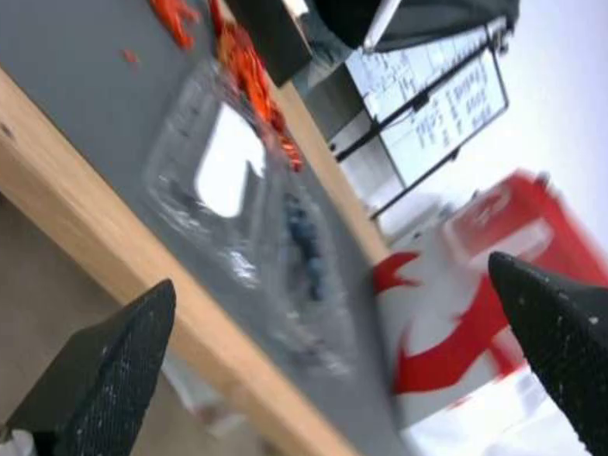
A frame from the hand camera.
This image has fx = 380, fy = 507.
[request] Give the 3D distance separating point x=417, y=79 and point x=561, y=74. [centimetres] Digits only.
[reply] 104.0
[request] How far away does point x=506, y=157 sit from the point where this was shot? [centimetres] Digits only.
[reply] 298.4
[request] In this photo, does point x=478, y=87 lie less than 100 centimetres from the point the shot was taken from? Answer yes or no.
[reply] No.
